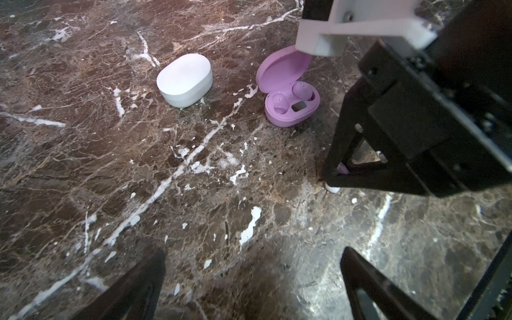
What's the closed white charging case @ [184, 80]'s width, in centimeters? Close to 5.8 centimeters.
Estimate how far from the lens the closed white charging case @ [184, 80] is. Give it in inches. Somewhere near 7.1 inches.
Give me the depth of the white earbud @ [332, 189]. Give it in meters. Roughly 0.167 meters from the viewpoint.
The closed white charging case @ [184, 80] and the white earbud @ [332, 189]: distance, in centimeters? Somewhere around 17.3 centimeters.
